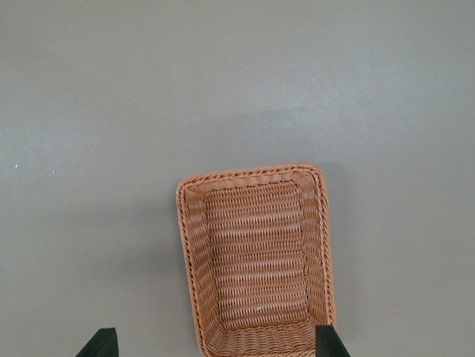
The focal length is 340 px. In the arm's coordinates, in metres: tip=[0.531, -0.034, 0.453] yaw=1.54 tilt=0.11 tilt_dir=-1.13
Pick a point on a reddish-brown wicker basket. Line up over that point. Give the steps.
Reddish-brown wicker basket: at (256, 234)
Going straight down, the gripper lands at: (254, 202)
Error right in the picture ~ 0.002 m
Error up in the picture ~ -0.058 m
Picture right, in the arm's axes = (cos(yaw), sin(yaw)) = (cos(1.54), sin(1.54)) = (0.031, 1.000)
Picture up, in the arm's axes = (-sin(yaw), cos(yaw)) = (-1.000, 0.031)
Move = error right * picture right + error up * picture up = 0.002 * (0.031, 1.000) + (-0.058) * (-1.000, 0.031) = (0.058, 0.000) m
New position = tip + move = (0.531, -0.034) + (0.058, 0.000) = (0.589, -0.034) m
Distance to move = sqrt(0.058**2 + 0.000**2) = 0.058 m
Already lined up (within 0.02 m)? 0.058 >= 0.02, so no
